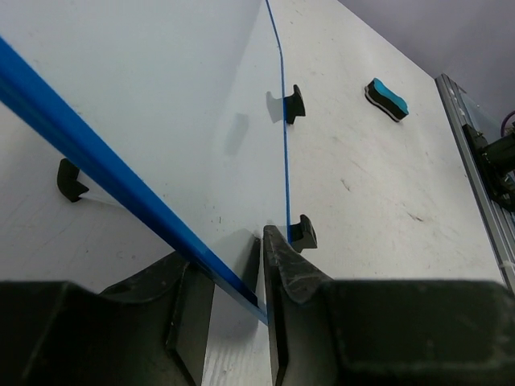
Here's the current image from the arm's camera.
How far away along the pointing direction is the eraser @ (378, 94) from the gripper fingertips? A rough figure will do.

32 centimetres

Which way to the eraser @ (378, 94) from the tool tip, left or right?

right

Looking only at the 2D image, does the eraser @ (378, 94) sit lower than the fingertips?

no

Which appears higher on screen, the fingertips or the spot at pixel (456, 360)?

the fingertips

